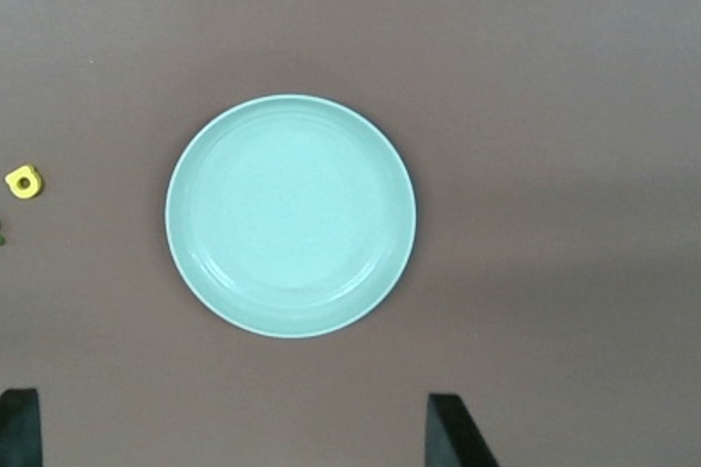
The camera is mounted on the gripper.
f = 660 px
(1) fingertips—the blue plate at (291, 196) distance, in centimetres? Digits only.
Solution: 37.9
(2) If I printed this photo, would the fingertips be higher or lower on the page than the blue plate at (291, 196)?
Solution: lower
